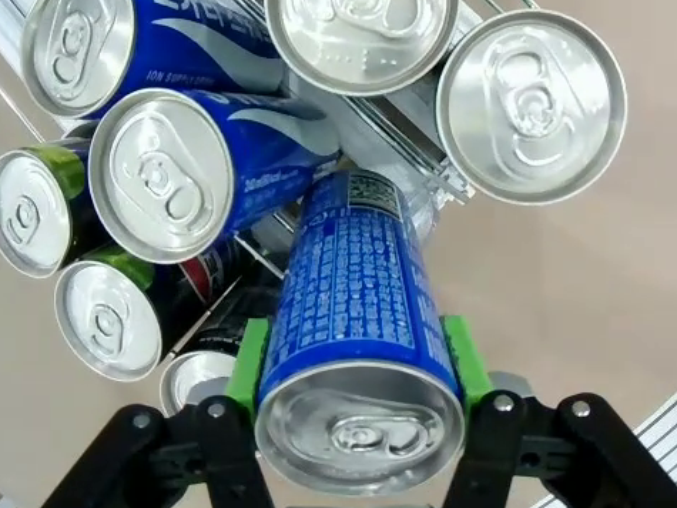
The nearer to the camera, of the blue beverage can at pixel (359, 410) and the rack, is the blue beverage can.
